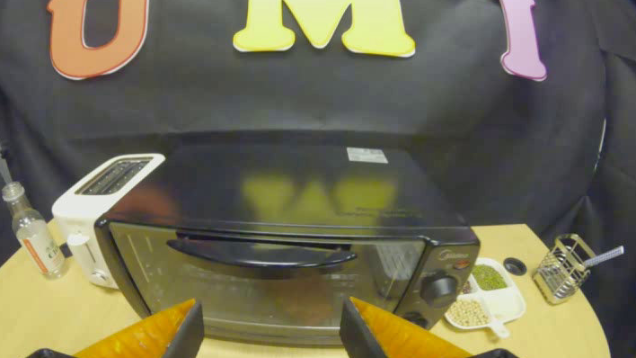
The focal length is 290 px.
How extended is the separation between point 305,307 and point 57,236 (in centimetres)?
58.3

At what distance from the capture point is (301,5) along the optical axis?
1.577 feet

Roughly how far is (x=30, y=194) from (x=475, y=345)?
3.503ft

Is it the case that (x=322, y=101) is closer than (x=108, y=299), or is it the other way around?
(x=108, y=299)

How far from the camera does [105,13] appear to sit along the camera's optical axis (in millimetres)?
402

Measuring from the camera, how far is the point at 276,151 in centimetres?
39.5

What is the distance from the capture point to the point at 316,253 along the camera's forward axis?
0.674 feet

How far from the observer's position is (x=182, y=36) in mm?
470

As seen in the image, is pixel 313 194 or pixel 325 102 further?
pixel 325 102

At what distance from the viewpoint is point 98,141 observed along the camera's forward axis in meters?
0.508

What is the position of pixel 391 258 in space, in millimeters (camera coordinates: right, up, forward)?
(60, -71, 218)

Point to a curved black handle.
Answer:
(261, 254)

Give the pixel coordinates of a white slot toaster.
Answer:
[94,211]

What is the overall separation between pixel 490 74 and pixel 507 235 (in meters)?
0.411

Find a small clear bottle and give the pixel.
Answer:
(35,232)

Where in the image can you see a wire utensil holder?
(563,270)

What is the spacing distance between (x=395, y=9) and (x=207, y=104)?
46.1 centimetres

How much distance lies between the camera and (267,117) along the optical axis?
553 mm

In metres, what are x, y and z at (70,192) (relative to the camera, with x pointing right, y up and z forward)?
(-0.359, -0.016, 0.308)

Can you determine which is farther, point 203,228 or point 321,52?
point 321,52

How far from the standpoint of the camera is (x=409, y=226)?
0.733ft

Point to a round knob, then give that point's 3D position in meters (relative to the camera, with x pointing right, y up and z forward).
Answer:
(437, 288), at (0.108, -0.105, 0.220)
